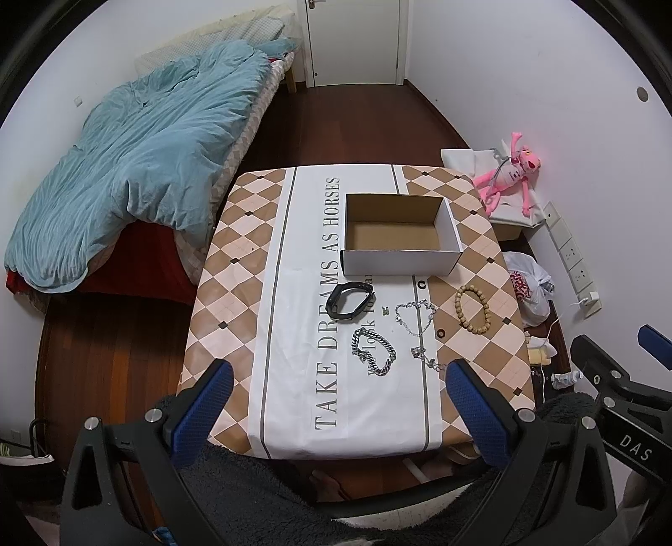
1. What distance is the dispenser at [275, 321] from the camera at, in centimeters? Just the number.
Not found.
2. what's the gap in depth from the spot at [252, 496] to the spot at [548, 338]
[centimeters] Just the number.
50.5
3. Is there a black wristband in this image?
Yes.
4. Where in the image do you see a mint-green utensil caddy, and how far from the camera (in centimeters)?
Mint-green utensil caddy not visible.
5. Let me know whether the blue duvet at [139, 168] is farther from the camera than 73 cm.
No.
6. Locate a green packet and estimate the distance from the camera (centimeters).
Green packet not visible.
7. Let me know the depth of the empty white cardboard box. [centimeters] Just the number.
36.7
